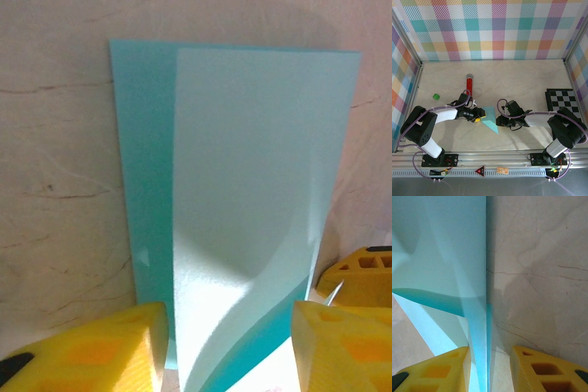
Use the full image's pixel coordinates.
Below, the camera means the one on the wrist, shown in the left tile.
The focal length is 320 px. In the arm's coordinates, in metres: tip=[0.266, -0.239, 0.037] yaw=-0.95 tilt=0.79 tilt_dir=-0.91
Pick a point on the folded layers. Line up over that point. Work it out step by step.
Folded layers: pixel (248, 163)
Spot straight below the gripper: (203, 299)
Gap right in the picture ≈ 0.019 m
Gap up in the picture ≈ 0.040 m
Picture right, in the arm's axes = (cos(yaw), sin(yaw)) = (cos(-0.95), sin(-0.95)) = (0.582, -0.813)
Picture up, in the arm's axes = (-sin(yaw), cos(yaw)) = (0.813, 0.582)
Move = gap right · picture right + gap up · picture up = 0.019 · (0.582, -0.813) + 0.040 · (0.813, 0.582) = (0.044, 0.008) m
Target = tip + move = (0.266, -0.239) + (0.044, 0.008) = (0.310, -0.231) m
Distance to move = √(0.044² + 0.008²) = 0.045 m
Lined up to begin with (within 0.02 m)? 0.045 ≥ 0.02, so no
